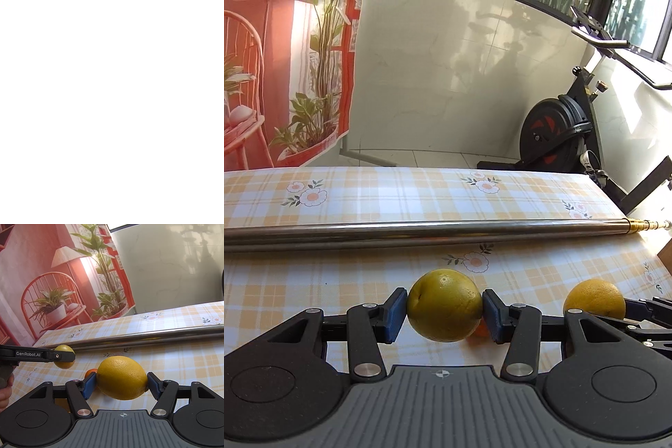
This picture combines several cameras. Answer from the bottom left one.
**Set the gripper width for the large yellow lemon at column 122, row 377: how wide is it? (in centimetres) Just the number.**
5.1

**What's the depth of the large yellow lemon at column 122, row 377 in this frame? (in centimetres) Just the number.**
11.8

